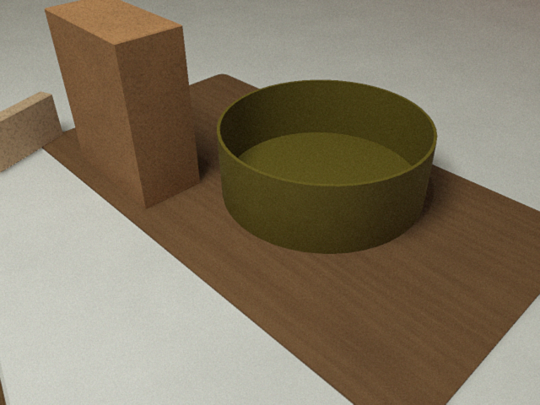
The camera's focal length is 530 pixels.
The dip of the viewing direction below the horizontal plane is 37 deg.
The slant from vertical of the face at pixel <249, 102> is 0 deg.
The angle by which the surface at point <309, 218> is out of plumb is 0 deg.
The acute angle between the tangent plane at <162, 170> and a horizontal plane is 90 deg.
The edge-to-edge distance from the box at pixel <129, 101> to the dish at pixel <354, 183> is 0.7 in.
